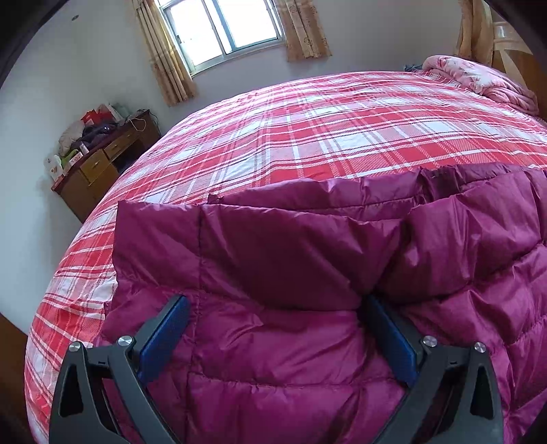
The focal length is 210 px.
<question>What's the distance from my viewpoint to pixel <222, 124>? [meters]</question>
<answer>~0.527 m</answer>
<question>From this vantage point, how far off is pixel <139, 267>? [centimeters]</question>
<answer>~11.1 cm</answer>
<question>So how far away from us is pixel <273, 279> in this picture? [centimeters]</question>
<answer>~10.4 cm</answer>
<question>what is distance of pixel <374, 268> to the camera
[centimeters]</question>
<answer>~9.3 cm</answer>
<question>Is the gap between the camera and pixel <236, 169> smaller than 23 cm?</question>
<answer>no</answer>
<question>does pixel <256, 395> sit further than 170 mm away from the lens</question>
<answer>no</answer>
